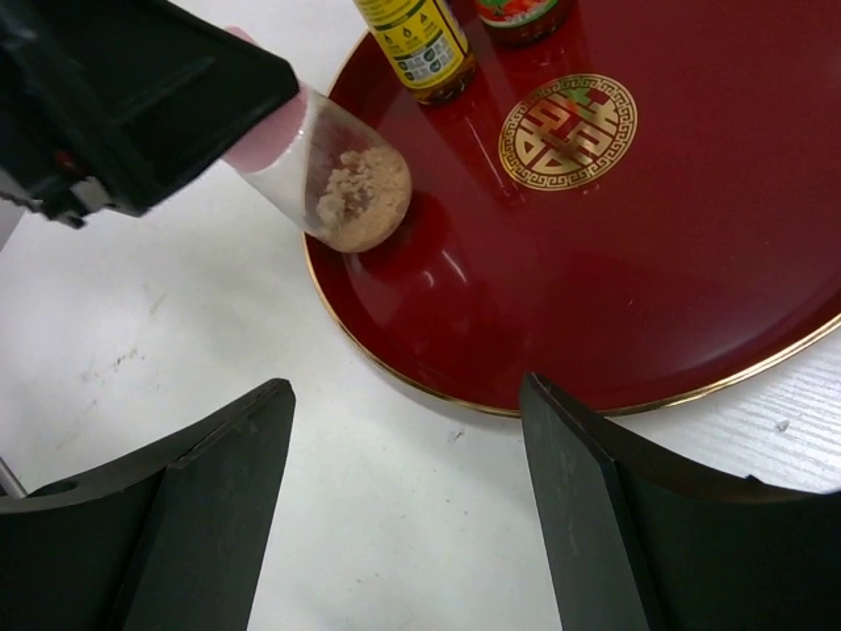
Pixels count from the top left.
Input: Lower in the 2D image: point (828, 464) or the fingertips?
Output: In the 2D image, point (828, 464) appears lower than the fingertips.
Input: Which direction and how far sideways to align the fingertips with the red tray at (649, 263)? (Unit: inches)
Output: Roughly 4.1 in to the right.
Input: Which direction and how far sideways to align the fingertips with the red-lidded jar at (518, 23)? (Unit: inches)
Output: Roughly 2.3 in to the right.
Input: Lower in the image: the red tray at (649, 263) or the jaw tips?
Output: The jaw tips are lower in the image.
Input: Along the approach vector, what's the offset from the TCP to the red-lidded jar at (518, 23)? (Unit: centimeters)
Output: 22.0 cm.
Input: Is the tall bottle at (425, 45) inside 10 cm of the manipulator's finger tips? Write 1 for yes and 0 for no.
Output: 0
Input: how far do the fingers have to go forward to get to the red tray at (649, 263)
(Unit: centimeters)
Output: The red tray at (649, 263) is 8.1 cm ahead.
